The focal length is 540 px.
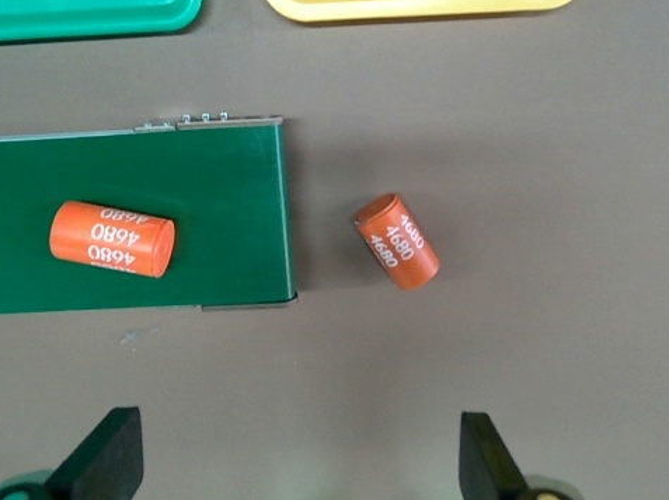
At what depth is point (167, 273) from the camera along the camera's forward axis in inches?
18.12

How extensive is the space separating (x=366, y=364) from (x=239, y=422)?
0.156 m

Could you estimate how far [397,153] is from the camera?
0.492 meters

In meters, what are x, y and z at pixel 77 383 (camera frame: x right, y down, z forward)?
(-0.272, 0.141, 0.583)

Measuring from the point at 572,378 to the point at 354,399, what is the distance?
0.234m

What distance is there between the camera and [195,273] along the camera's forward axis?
46.1cm

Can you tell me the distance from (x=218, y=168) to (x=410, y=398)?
32.5 centimetres

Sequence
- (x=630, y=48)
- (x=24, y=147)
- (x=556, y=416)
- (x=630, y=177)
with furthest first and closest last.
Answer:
1. (x=556, y=416)
2. (x=630, y=177)
3. (x=630, y=48)
4. (x=24, y=147)

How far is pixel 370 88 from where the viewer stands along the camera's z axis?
47.1 cm

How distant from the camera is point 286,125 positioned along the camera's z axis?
484mm

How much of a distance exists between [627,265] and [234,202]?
1.262 feet

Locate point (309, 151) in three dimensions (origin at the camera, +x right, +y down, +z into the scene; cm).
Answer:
(-2.3, -9.0, 49.2)

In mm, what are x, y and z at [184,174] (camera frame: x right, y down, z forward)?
(-119, -60, 430)

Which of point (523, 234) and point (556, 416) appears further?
point (556, 416)

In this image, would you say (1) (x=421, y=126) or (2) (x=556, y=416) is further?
(2) (x=556, y=416)

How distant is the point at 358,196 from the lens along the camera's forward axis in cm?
50.7

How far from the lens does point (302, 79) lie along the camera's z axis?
46.8cm

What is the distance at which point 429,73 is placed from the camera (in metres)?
0.465

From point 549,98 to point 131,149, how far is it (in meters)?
0.357

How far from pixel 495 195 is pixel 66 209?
373mm

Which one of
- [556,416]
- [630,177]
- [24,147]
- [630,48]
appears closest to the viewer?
[24,147]

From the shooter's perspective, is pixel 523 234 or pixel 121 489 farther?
pixel 523 234

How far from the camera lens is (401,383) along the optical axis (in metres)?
0.581
